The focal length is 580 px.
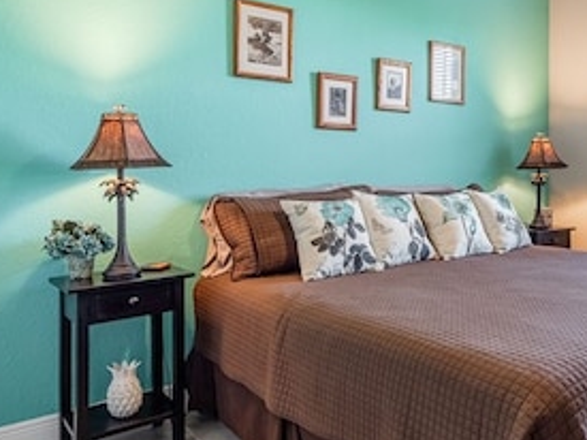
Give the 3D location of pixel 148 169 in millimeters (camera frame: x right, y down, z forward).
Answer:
(-596, -235, 2809)

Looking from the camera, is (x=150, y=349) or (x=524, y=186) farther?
(x=524, y=186)

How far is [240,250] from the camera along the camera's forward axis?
8.79 ft

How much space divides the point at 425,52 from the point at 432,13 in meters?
0.26

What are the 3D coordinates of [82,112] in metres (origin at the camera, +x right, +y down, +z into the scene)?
(-0.82, -0.46, 2.68)

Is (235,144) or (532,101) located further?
(532,101)

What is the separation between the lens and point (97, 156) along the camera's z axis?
94.5 inches

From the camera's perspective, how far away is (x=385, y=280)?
2345mm

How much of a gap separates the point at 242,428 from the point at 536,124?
2994 mm

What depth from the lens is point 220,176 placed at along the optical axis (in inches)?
117

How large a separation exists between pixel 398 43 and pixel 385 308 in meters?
2.03

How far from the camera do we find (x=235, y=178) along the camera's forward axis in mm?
3003

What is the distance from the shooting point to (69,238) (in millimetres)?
2442

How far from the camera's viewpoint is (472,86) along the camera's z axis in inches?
147

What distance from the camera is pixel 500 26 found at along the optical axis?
3.81m

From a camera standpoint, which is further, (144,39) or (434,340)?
(144,39)

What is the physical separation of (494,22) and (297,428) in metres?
3.01

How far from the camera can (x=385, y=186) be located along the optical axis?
3.42 meters

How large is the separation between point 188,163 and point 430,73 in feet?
5.28

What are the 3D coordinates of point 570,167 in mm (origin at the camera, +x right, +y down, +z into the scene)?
(2072, -384, 3980)

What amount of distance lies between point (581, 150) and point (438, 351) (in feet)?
9.96

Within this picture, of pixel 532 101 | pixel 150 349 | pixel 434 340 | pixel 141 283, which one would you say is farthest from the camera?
pixel 532 101

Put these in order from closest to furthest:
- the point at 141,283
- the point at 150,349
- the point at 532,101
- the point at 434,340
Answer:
the point at 434,340, the point at 141,283, the point at 150,349, the point at 532,101
